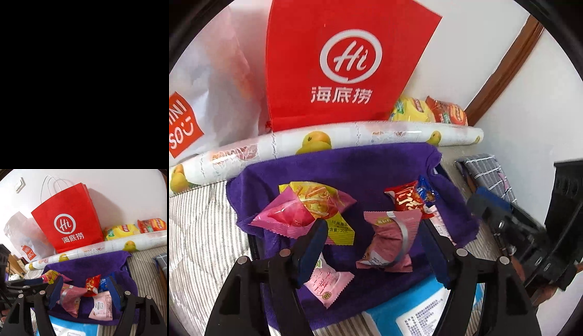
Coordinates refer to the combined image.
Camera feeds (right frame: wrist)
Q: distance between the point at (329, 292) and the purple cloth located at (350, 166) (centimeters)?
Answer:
17.9 cm
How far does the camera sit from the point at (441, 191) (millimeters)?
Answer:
277 mm
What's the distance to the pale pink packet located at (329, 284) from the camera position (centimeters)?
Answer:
13.8 cm
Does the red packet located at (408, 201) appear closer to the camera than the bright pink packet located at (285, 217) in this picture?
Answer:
no
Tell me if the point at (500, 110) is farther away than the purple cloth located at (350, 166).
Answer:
yes
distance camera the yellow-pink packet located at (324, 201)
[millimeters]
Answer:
145 mm
